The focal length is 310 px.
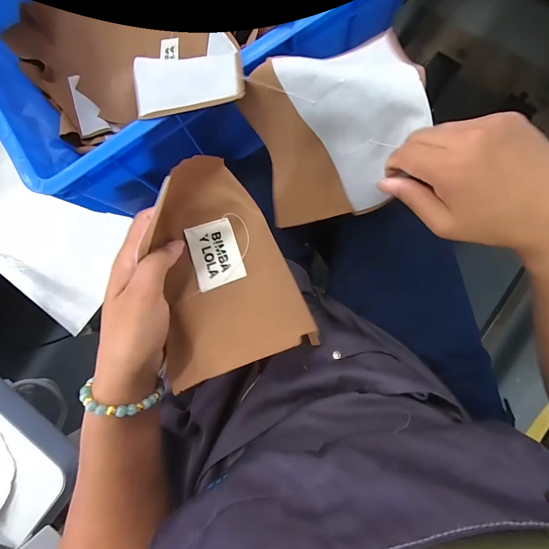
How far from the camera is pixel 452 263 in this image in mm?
397

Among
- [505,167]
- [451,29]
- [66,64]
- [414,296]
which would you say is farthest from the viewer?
[451,29]

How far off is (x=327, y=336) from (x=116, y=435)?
212mm

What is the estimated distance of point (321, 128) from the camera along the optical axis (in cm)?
31.2

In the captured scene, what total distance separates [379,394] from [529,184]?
20.2 centimetres

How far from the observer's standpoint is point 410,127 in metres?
0.255

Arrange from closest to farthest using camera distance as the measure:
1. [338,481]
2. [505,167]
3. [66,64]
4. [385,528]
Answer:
1. [385,528]
2. [338,481]
3. [505,167]
4. [66,64]

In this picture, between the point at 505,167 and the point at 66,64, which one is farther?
the point at 66,64

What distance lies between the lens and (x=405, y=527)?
14.8 cm

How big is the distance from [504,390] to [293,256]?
332 millimetres

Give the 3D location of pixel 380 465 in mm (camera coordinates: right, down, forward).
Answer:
(64, 114, 186)

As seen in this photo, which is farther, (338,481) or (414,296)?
(414,296)

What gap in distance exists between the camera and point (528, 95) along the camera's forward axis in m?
0.952

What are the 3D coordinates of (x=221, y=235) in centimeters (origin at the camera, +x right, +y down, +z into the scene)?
(-4.7, -3.5, 27.6)

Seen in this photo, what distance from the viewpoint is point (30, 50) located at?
0.492 metres

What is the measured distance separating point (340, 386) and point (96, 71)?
1.966 ft

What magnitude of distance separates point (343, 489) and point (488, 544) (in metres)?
0.071

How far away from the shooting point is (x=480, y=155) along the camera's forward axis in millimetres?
203

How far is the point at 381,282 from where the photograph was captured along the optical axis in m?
0.413

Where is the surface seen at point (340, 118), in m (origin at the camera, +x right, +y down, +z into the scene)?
(0.061, -0.145, 0.290)

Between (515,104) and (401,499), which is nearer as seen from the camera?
(401,499)

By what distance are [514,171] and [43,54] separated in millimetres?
674

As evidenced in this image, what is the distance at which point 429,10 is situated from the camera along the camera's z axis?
1.080m
